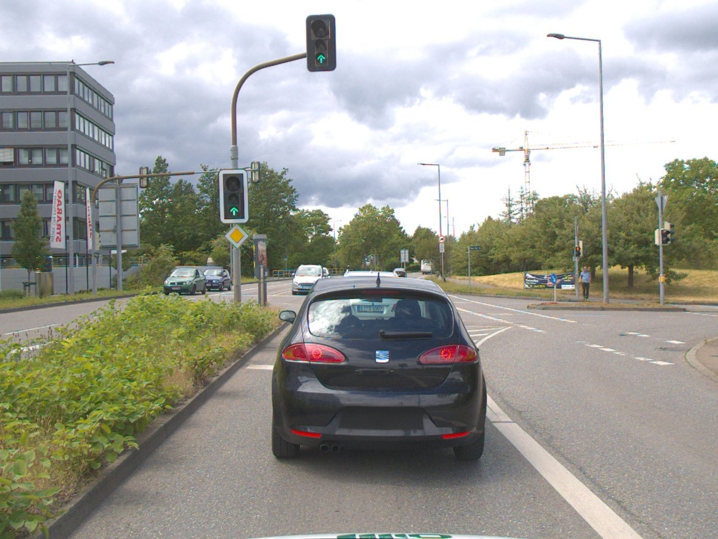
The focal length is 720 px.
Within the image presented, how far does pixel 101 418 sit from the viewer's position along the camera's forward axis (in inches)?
225

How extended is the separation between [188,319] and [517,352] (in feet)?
20.7

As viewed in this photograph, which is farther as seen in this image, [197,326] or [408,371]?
[197,326]

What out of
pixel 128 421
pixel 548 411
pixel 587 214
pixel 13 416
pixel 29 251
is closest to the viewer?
pixel 13 416

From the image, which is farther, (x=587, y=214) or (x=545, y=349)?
(x=587, y=214)

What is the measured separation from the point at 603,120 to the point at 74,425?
27.5 metres

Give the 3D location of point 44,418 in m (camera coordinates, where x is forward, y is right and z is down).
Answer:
(5.44, -2.36, 1.06)

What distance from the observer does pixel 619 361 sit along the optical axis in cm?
1259

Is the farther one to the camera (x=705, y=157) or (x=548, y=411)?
(x=705, y=157)

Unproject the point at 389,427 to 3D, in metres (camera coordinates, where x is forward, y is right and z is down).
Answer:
(5.15, 0.22, 1.07)

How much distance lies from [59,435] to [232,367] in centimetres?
523

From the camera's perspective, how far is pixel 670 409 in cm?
824

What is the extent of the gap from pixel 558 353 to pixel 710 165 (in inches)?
2206

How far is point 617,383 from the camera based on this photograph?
33.0ft

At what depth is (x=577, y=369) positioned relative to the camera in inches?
454

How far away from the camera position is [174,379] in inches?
325

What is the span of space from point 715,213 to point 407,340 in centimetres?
6985

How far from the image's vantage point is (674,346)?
14.9 metres

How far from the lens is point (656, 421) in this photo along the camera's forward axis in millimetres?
7553

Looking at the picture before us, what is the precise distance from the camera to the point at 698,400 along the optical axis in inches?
346

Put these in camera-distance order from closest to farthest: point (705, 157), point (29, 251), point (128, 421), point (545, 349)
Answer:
point (128, 421) < point (545, 349) < point (29, 251) < point (705, 157)

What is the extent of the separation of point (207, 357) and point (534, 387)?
428cm

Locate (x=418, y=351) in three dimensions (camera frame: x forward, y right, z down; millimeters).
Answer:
(5273, 431, 570)
